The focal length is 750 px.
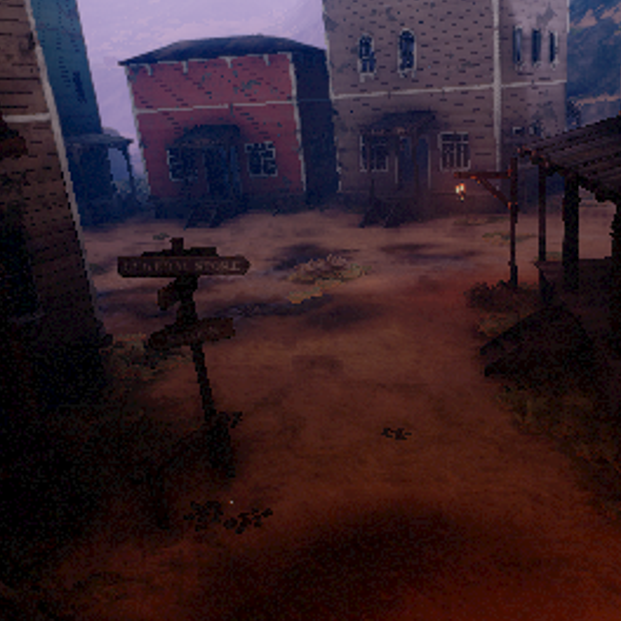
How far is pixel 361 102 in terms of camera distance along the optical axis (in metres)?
34.3

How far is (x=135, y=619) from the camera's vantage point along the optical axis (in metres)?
8.02

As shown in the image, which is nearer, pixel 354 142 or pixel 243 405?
pixel 243 405

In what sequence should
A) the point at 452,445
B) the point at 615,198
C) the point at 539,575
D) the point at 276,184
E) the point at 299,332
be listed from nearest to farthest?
the point at 539,575
the point at 615,198
the point at 452,445
the point at 299,332
the point at 276,184

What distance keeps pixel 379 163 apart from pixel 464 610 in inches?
1274

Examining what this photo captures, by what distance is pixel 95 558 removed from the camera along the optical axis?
30.6ft

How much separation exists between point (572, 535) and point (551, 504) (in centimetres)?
75

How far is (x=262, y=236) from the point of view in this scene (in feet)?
104

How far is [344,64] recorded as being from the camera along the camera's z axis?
34325 mm

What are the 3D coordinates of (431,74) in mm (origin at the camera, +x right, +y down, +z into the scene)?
(5169, -9490, 31887)

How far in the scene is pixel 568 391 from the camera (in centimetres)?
1253

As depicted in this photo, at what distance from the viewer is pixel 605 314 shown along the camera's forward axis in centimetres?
1349

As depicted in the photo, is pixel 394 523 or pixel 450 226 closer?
pixel 394 523

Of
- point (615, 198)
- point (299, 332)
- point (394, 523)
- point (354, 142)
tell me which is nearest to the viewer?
point (394, 523)

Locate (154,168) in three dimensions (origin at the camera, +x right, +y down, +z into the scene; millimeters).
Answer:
(-7229, -6594, 38928)

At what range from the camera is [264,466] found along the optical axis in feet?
36.9

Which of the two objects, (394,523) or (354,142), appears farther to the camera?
(354,142)

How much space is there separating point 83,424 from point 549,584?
8.28m

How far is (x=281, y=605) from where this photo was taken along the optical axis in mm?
7903

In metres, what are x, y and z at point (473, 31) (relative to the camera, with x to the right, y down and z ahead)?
(6.57, -10.69, 30.36)

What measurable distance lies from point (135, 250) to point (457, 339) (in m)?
17.8

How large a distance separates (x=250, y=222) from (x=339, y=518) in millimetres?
26210

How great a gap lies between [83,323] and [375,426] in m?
6.06
